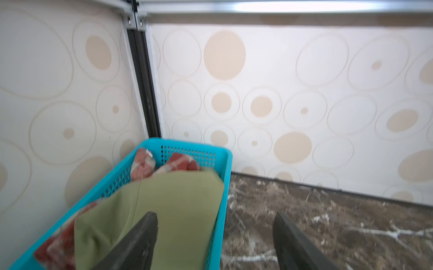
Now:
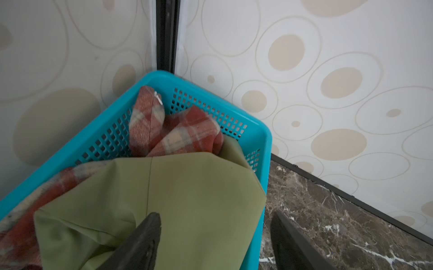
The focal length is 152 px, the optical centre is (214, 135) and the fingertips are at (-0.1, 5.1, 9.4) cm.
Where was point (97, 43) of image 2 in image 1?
[110, 129]
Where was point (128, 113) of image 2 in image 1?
[130, 166]
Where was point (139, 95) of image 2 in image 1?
[136, 154]
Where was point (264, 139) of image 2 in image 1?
[227, 157]
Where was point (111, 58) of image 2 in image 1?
[118, 136]
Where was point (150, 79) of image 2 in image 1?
[144, 144]
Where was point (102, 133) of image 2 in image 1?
[113, 180]
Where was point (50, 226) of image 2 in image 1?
[82, 232]
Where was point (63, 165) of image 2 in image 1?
[89, 200]
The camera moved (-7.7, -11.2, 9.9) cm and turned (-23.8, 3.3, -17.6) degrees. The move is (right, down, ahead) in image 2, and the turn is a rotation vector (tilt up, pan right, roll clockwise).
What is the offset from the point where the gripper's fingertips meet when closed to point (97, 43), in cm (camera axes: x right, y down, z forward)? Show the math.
Same point in image 1: (110, 129)
Lens distortion: small, but non-square pixels can throw off triangulation
Estimated depth ≈ 19.3 cm
Right of the camera ≈ -15.0 cm
Down from the camera ≈ -10.9 cm
Offset = (right, down, depth) − fingertips = (-15.0, -10.9, 19.3) − (-0.1, 5.1, 9.4) = (-14.9, -16.0, 9.9) cm
Would the fingertips close on that exact spot? no
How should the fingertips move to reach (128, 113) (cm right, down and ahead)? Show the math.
Same point in image 1: (130, 166)
Lens distortion: small
Without the rotation = (130, 166) rotated by (23.8, -3.3, 17.6) degrees = (119, 72)
Shift in y = 72 − 113 = -41 px
Pixels from centre = 72 − 135 = -63 px
Depth = (focal length × move down − pixels from centre × move ahead) / shift = (152 × (-11.2) − (-63) × 9.9) / (-41) = (-1702.4 − (-623.7)) / (-41) = -1078.7 / (-41) = 26.3 cm
Right of the camera ≈ -15.0 cm
Down from the camera ≈ -3.5 cm
Offset = (right, down, depth) − fingertips = (-15.0, -3.5, 26.3) − (-0.1, 5.1, 9.4) = (-14.9, -8.6, 16.9) cm
Would the fingertips close on that exact spot? no
